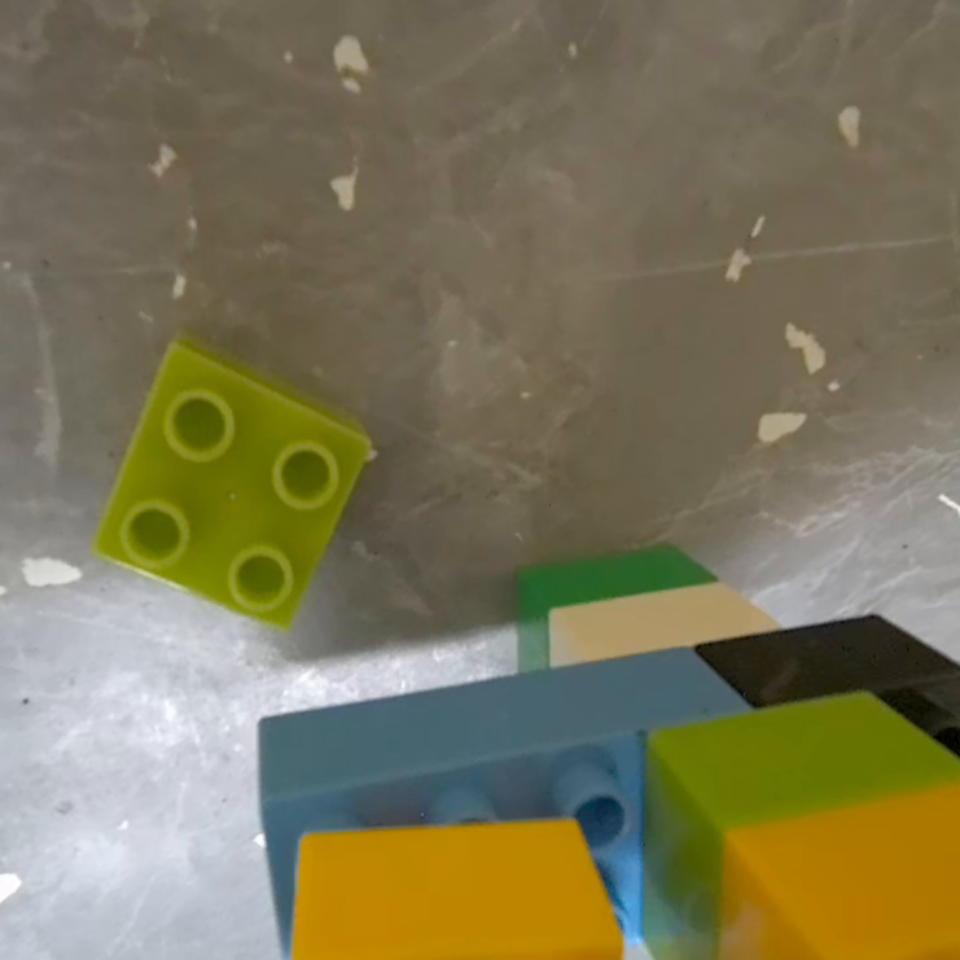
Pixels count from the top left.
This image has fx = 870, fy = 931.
(1) Which way, left or right in the camera's view, would the lime brick @ (x=242, y=467) move if kicked on the side turned toward the yellow brick @ (x=450, y=925)?
Options: right | left
Solution: left
(2) Scanning the photo from top to bottom, do you reach the lime brick @ (x=242, y=467) after the yellow brick @ (x=450, y=925)?
Options: yes | no
Solution: no
(3) If the lime brick @ (x=242, y=467) had to be moved to sit on the centre marker, should it go left or right?
Options: right | left
Solution: right
(4) Comparing closeness to the camera, which of these claims is a mistake: the lime brick @ (x=242, y=467) is nearer or the yellow brick @ (x=450, y=925) is nearer?
Options: the lime brick is nearer | the yellow brick is nearer
Solution: the lime brick is nearer
